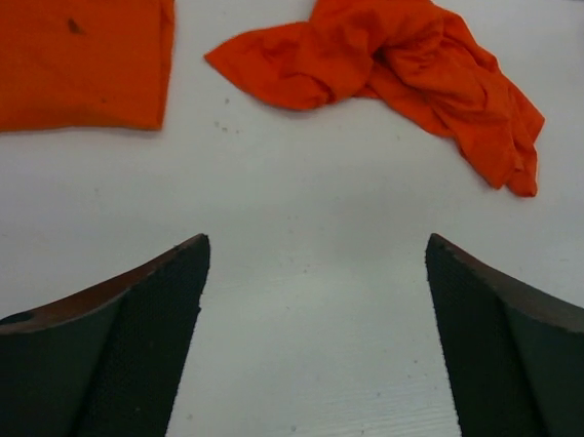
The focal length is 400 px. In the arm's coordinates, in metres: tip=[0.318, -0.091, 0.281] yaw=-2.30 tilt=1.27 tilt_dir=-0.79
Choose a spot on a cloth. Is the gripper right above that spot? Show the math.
Cloth: pixel (87, 32)
Spot straight below the gripper: (268, 329)
Offset right in the image: about -0.219 m
Offset up in the image: about 0.298 m
Image right, in the arm's axes = (cos(yaw), sin(yaw)) = (cos(-2.30), sin(-2.30)) = (-0.666, -0.746)
Image up, in the arm's axes = (-sin(yaw), cos(yaw)) = (0.746, -0.666)
Move = offset right * image right + offset up * image up = -0.219 * (-0.666, -0.746) + 0.298 * (0.746, -0.666) = (0.368, -0.035) m
Goal = tip + move = (0.318, -0.091) + (0.368, -0.035) = (0.686, -0.126) m
Distance to move = sqrt(0.368^2 + (-0.035)^2) = 0.370 m
Lined up (within 0.02 m)? 0.370 >= 0.02, so no
